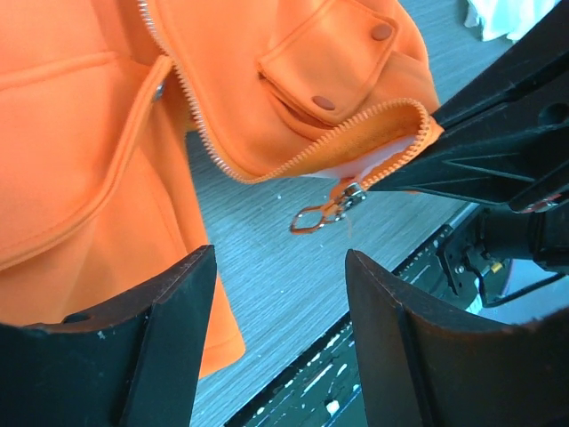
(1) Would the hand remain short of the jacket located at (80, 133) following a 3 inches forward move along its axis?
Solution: No.
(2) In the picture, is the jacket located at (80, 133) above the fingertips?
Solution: Yes.
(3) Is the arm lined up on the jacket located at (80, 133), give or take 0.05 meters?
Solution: No.
